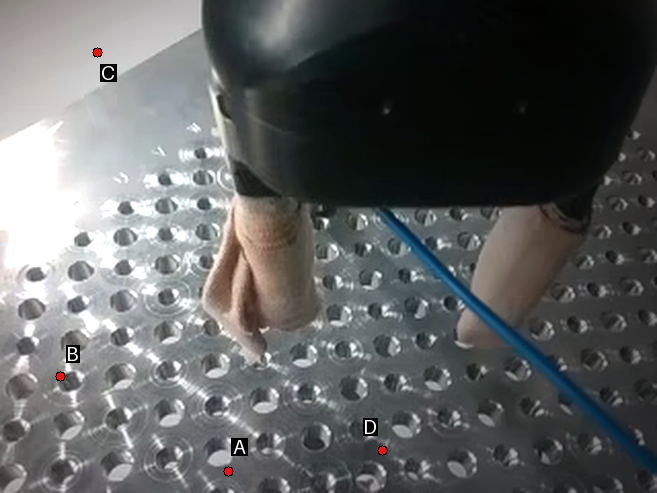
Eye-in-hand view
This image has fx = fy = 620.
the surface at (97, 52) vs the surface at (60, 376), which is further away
The surface at (97, 52).
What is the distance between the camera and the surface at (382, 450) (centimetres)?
18.6 centimetres.
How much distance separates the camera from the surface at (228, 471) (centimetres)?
18.0 centimetres.
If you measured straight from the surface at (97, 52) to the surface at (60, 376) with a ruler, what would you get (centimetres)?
17.0 centimetres.
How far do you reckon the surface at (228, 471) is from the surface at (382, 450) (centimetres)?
4.6 centimetres.
